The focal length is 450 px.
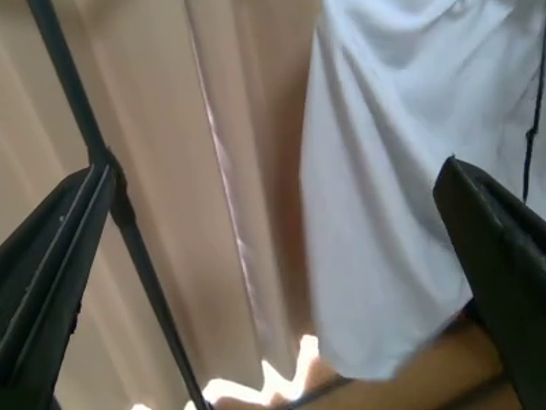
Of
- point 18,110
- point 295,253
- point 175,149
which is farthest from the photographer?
point 295,253

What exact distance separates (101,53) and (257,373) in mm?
819

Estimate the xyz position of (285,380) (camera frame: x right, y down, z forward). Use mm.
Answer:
(31, 438, 1132)

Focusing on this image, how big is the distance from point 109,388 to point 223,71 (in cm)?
75.2

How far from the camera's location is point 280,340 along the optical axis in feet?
3.399

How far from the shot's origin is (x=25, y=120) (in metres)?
0.544

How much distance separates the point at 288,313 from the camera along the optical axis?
101.6 centimetres

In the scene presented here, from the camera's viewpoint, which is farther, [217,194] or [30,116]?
[217,194]

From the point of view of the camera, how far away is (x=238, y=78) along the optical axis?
0.612m

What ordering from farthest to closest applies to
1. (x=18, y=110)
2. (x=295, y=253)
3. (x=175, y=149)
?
1. (x=295, y=253)
2. (x=175, y=149)
3. (x=18, y=110)

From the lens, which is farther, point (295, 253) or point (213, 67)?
point (295, 253)

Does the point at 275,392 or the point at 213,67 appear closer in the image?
the point at 213,67

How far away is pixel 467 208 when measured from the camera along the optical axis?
125mm

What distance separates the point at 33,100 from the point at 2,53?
0.215 feet

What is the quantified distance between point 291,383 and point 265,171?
0.623 m

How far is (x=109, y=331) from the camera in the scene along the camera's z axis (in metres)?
0.854

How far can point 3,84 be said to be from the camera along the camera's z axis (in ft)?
1.682

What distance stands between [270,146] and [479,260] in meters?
0.634

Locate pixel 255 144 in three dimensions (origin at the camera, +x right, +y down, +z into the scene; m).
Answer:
(-0.027, -0.097, 0.695)

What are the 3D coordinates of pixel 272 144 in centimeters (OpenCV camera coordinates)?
(-0.2, -10.3, 74.6)

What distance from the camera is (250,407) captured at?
3.583 ft

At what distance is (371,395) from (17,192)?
0.893 metres

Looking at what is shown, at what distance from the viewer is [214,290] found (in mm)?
905
